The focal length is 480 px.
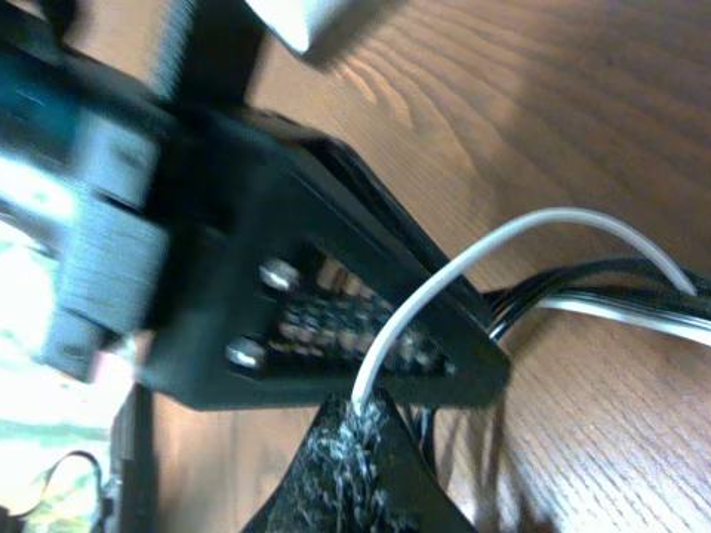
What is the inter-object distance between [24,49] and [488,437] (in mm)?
182

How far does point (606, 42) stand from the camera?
19.2 cm

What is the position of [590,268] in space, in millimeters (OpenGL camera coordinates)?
(74, -1, -152)

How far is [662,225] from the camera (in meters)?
0.15

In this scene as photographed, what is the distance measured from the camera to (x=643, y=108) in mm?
171

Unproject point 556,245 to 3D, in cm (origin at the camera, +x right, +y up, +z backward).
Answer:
(7.5, 0.8, -18.1)

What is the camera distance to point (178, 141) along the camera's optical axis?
3.57 inches

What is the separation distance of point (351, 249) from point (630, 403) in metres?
0.10

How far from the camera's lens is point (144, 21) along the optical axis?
0.65 metres

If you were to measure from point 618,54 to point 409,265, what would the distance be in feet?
0.47

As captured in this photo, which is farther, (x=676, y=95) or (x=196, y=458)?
(x=196, y=458)

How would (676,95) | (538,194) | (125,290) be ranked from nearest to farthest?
1. (125,290)
2. (676,95)
3. (538,194)

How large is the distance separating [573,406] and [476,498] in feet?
0.16

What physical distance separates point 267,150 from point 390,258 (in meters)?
0.04

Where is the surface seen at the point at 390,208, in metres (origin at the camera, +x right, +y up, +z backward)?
(0.010, 0.017, -0.143)

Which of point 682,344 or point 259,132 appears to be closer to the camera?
point 259,132

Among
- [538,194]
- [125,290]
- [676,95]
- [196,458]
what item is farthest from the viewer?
[196,458]

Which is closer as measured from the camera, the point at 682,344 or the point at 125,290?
the point at 125,290

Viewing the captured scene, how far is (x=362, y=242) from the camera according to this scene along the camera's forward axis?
0.347 feet

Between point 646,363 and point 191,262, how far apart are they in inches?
5.19

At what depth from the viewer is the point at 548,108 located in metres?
0.20

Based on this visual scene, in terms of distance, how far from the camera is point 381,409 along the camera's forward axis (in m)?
0.08

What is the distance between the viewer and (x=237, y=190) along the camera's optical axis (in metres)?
0.10
